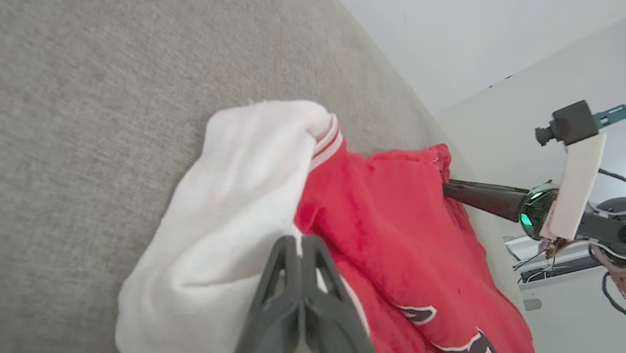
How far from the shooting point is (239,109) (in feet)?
0.509

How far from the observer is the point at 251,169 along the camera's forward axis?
0.460 ft

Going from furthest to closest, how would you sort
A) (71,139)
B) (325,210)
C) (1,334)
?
1. (325,210)
2. (71,139)
3. (1,334)

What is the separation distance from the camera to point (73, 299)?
96mm

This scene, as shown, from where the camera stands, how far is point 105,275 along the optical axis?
10.4cm

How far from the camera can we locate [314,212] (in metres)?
0.175

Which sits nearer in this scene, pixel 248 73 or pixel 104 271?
pixel 104 271

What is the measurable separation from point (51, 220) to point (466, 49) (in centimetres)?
74.1

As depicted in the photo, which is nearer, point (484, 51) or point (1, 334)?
point (1, 334)

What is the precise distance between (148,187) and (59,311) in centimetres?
4.5

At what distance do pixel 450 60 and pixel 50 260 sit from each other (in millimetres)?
746

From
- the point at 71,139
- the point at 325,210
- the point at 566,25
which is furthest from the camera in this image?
the point at 566,25

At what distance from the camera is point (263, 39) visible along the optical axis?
0.206 meters

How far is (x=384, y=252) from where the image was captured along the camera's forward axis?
195mm

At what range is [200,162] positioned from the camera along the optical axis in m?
0.139

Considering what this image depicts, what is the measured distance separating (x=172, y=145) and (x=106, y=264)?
4.9 centimetres

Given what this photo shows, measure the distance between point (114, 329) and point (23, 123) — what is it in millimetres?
66

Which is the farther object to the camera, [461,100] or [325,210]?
[461,100]

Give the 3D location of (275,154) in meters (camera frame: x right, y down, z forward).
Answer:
(-0.015, -0.009, 0.148)

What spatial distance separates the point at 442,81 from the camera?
76.0 centimetres

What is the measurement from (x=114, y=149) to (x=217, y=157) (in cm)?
3.7

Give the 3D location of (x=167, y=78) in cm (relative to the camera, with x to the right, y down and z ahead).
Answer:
(-5.8, -3.9, 14.4)

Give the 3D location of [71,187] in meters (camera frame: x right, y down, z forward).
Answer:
(-0.072, 0.003, 0.105)
